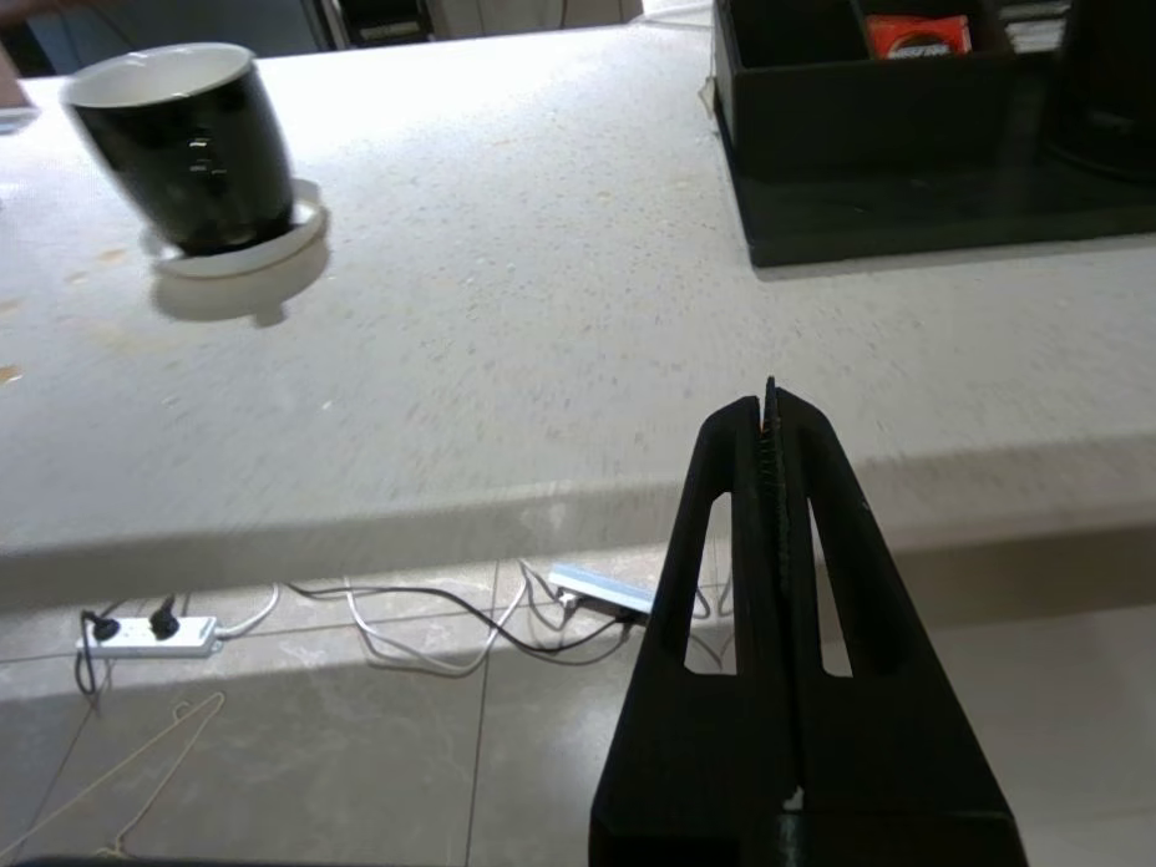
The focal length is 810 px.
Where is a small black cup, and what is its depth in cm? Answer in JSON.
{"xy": [172, 110], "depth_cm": 37.1}
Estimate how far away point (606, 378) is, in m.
0.330
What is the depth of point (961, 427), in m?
0.300
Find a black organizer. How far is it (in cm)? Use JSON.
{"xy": [886, 160], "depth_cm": 45.0}
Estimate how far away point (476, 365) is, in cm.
34.2
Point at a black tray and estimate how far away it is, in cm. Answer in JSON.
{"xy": [1024, 201], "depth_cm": 40.2}
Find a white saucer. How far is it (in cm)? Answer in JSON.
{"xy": [249, 259], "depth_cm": 40.9}
